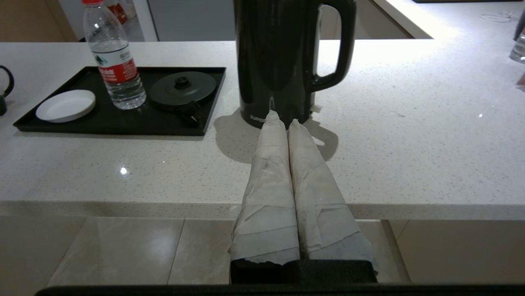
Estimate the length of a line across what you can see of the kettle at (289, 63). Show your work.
Real size ≈ 17.4 cm
Edge pixels: (237, 63), (350, 63)
Size in the image = 350 - 237 = 113 px
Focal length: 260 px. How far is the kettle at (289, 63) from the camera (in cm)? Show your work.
Depth = focal length × real size / size in the image = 260 × 17.4 / 113 = 40.0 cm
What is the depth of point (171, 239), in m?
1.22
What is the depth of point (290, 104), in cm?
43.4
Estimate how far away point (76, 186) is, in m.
0.38
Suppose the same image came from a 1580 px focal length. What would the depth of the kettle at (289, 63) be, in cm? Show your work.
Depth = focal length × real size / size in the image = 1580 × 17.4 / 113 = 243.3 cm
